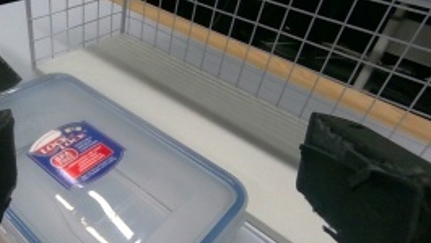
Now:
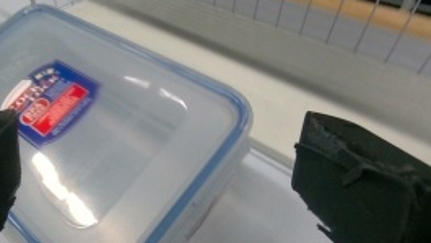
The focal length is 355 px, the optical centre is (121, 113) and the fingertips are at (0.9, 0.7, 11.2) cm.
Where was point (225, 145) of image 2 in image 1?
[227, 216]
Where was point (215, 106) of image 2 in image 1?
[218, 186]
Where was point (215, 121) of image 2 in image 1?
[218, 197]
